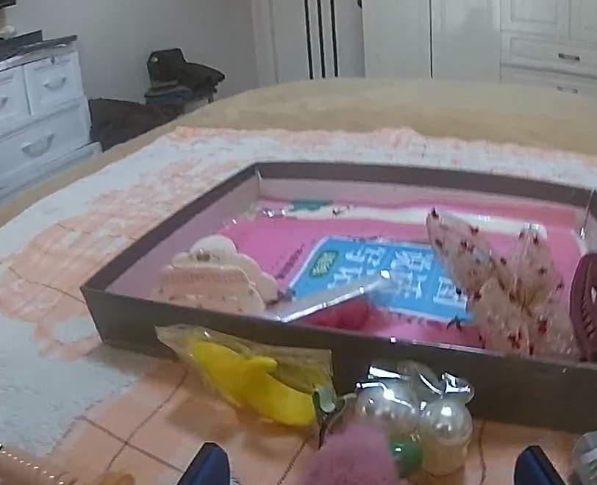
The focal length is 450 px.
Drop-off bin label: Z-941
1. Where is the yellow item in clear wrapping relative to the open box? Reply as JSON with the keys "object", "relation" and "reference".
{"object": "yellow item in clear wrapping", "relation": "in front of", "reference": "open box"}
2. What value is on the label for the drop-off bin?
The drop-off bin label reads Z-941.
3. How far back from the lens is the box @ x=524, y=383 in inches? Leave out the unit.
5.9
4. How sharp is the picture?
The picture is rather soft and slightly blurry, with little fine detail.
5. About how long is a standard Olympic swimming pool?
A standard Olympic swimming pool is 50 metres long.
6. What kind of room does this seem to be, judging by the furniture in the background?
It looks like a room in a home, with white drawers and cabinets in the background.
